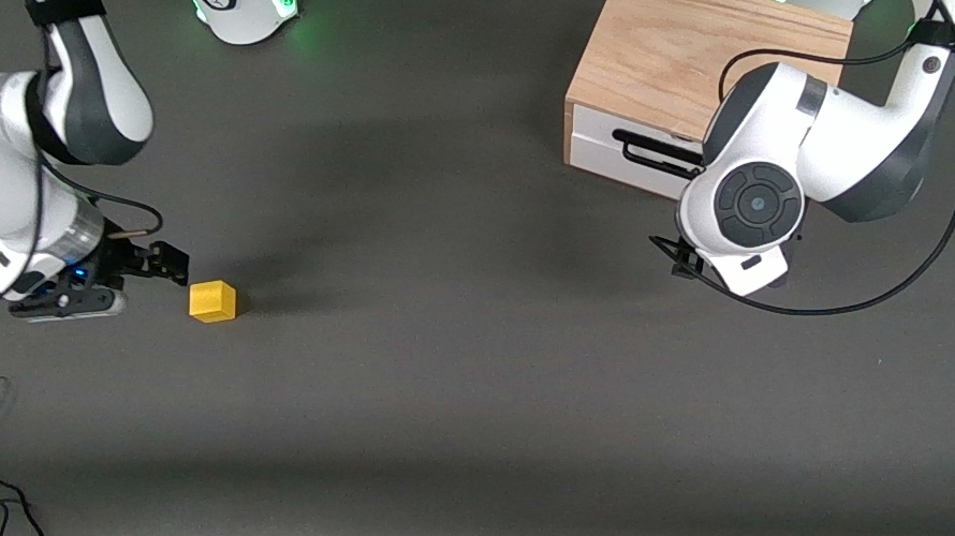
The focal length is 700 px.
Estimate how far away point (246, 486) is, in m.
0.997
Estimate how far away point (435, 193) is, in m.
1.149
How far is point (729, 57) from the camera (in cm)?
96.9
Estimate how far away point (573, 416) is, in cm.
101.6
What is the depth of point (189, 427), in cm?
102.5
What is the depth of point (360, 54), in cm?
124.9
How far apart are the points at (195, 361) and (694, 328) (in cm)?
75.6
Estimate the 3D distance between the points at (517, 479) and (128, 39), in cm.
105.0
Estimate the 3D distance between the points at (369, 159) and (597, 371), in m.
0.511
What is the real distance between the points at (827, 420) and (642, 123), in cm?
49.8
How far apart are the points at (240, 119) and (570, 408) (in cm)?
74.6
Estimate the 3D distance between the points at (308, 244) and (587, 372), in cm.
48.5
